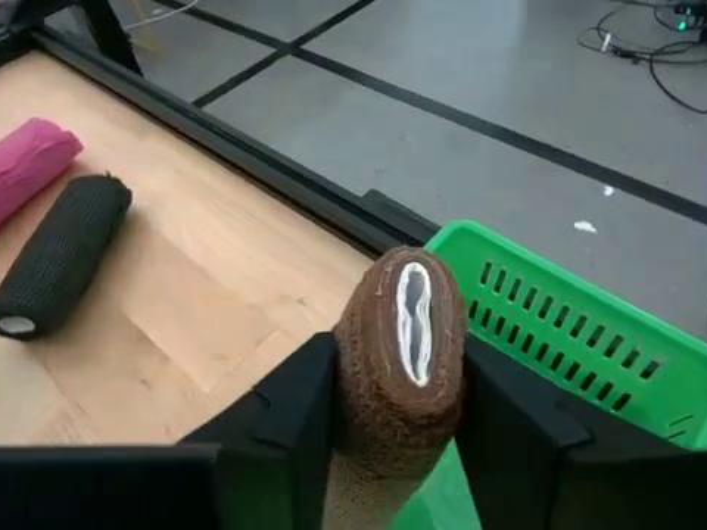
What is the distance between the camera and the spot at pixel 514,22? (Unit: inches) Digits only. 81.5
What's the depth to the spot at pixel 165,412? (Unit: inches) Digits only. 8.6
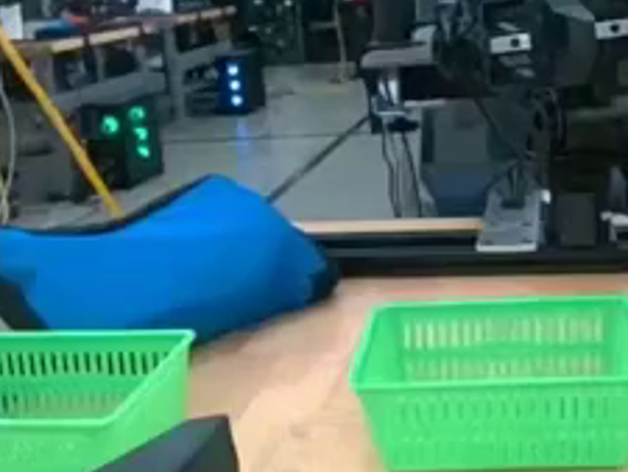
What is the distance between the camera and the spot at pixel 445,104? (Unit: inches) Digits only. 50.0
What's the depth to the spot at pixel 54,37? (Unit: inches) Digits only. 190.7
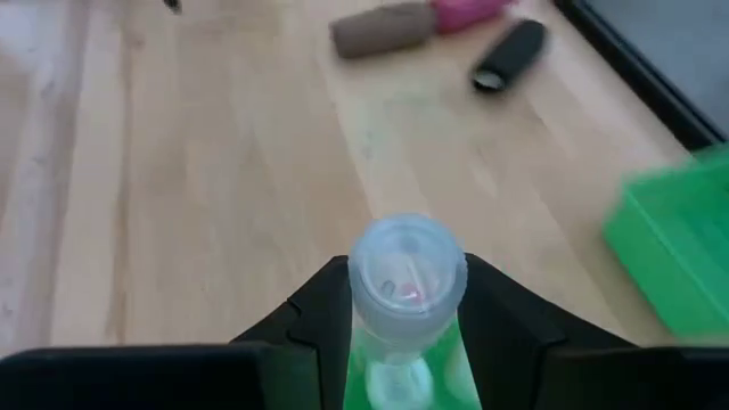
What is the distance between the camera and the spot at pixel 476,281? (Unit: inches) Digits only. 3.4
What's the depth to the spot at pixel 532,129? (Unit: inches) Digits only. 13.5
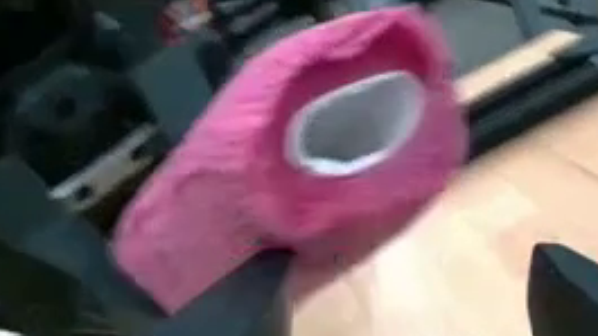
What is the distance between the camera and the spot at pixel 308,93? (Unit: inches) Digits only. 4.3
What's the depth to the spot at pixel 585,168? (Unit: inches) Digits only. 20.0
